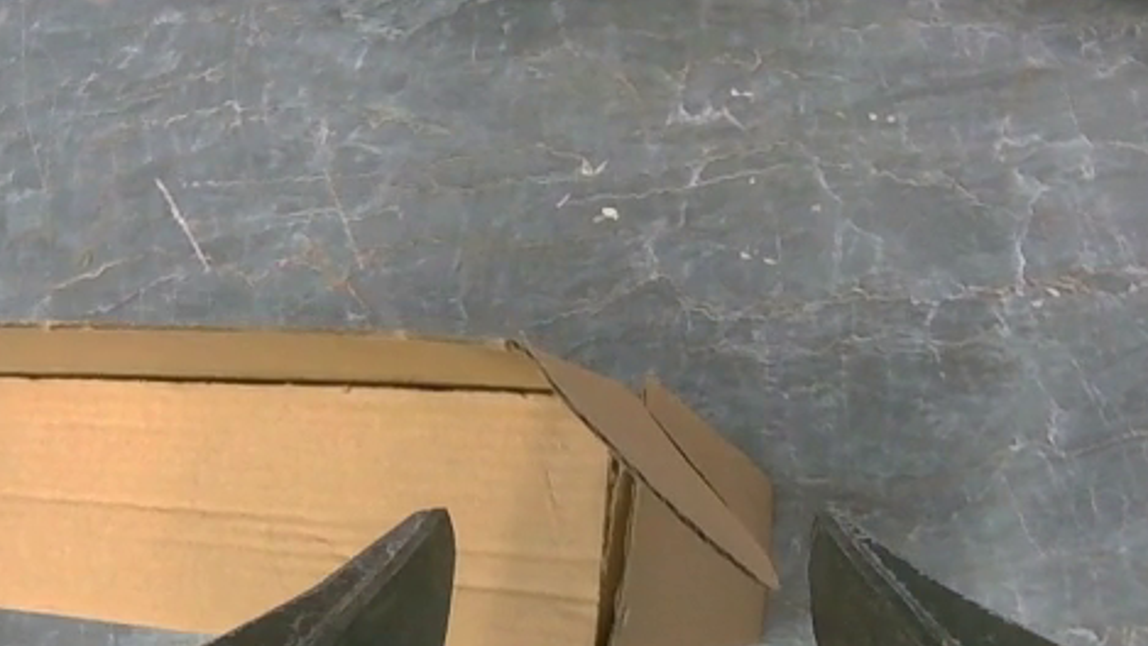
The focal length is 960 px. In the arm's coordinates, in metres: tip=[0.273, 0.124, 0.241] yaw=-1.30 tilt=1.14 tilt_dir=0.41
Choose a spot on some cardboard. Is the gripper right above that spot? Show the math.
Cardboard: pixel (152, 478)
Spot straight below the gripper: (810, 603)
Offset right in the picture ≈ -0.134 m
Offset up in the picture ≈ 0.024 m
Picture right, in the arm's axes = (cos(yaw), sin(yaw)) = (cos(-1.30), sin(-1.30)) = (0.267, -0.964)
Picture up, in the arm's axes = (-sin(yaw), cos(yaw)) = (0.964, 0.267)
Move = offset right × picture right + offset up × picture up = -0.134 × (0.267, -0.964) + 0.024 × (0.964, 0.267) = (-0.013, 0.136) m
Target = tip + move = (0.273, 0.124) + (-0.013, 0.136) = (0.260, 0.260) m
Distance to move = √((-0.013)² + 0.136²) = 0.137 m
Lined up (within 0.02 m)? 0.137 ≥ 0.02, so no
